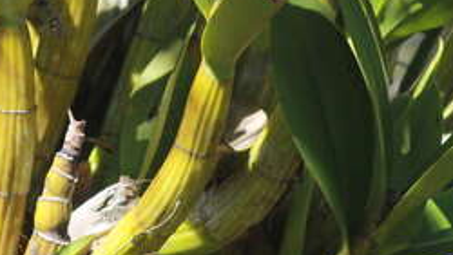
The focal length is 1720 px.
the shaded leaf located at x=325, y=109_width (millimetres) ... 48
approx. length of the shaded leaf located at x=325, y=109 (millimetres) ... 133
distance from the shaded leaf located at x=325, y=109 to the broad green leaf located at x=370, y=75 (millimetres) ... 36
